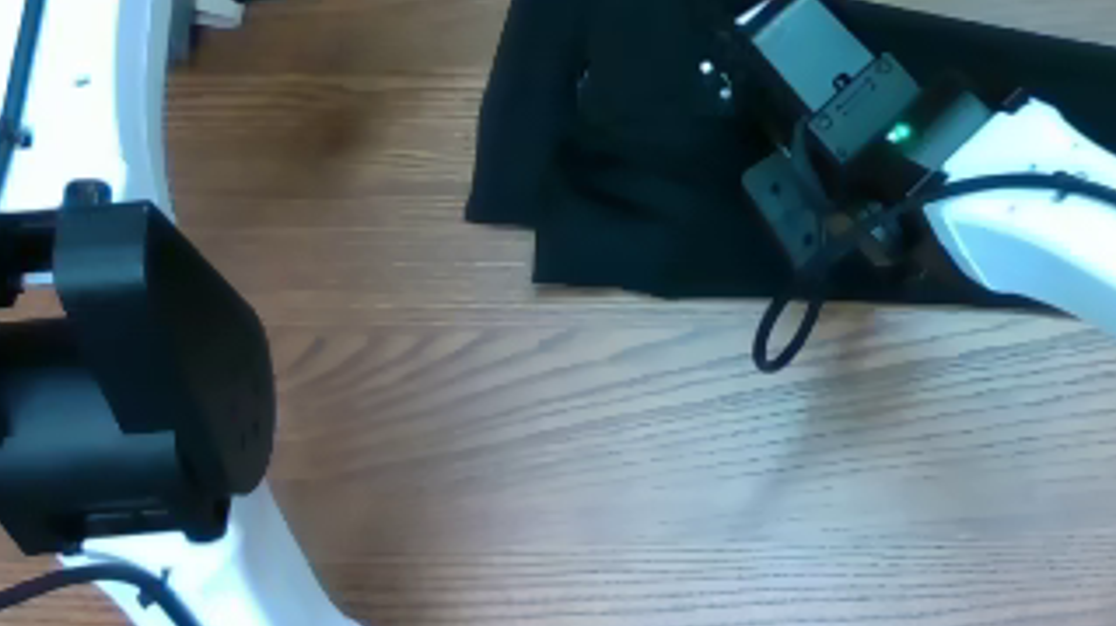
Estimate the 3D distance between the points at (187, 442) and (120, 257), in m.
0.072
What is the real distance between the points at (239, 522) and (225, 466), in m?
0.069
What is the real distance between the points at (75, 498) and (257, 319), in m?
0.077
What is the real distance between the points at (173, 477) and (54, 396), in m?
0.043
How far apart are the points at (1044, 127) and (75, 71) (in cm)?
33.7
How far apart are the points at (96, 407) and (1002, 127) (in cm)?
33.3
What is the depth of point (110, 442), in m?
0.485
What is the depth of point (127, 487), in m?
0.493
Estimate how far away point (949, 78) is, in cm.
66.0
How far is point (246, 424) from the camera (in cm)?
51.3
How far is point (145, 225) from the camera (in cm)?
44.6
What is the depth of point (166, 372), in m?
0.464
